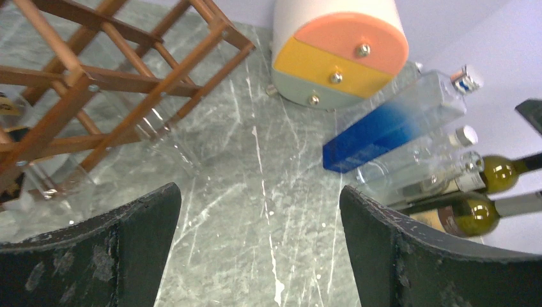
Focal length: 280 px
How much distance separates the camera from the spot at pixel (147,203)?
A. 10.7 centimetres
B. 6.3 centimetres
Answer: A
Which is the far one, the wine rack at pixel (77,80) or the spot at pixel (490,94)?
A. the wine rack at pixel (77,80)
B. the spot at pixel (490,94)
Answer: B
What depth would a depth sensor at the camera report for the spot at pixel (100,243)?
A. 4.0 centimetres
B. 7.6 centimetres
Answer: B
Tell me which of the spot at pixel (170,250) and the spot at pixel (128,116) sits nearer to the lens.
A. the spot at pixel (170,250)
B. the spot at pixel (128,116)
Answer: B
